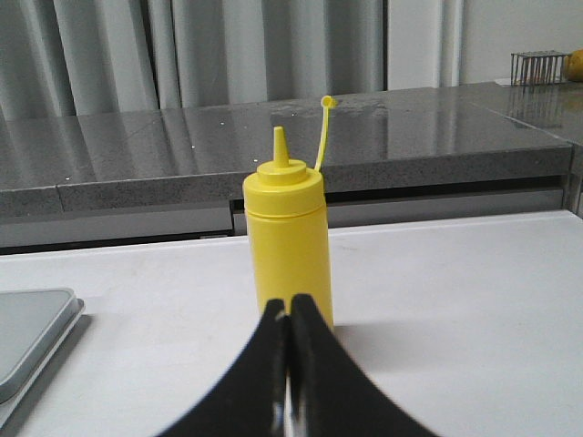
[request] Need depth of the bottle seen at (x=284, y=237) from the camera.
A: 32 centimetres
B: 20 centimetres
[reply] A
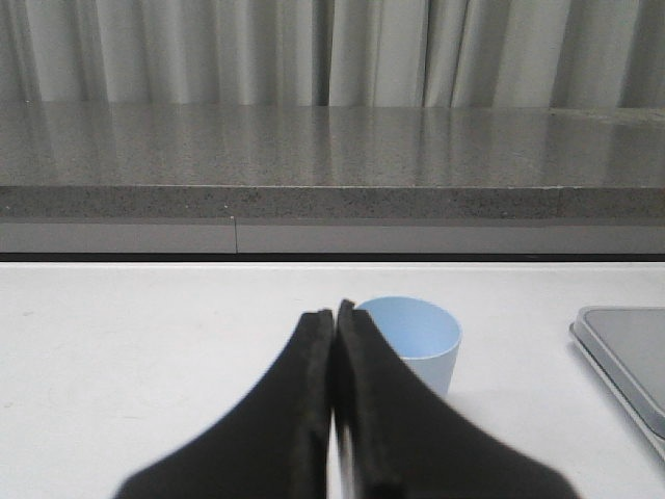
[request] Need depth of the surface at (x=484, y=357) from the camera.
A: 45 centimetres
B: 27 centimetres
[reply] A
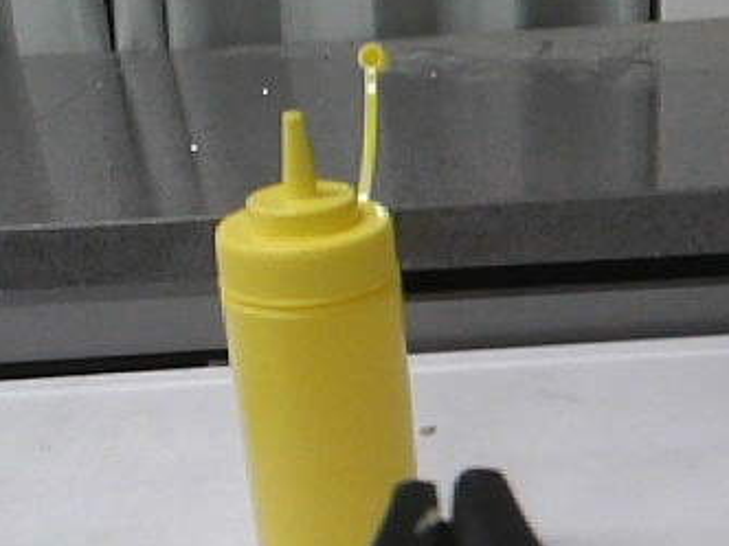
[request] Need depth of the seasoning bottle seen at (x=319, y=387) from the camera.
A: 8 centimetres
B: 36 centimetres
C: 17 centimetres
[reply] B
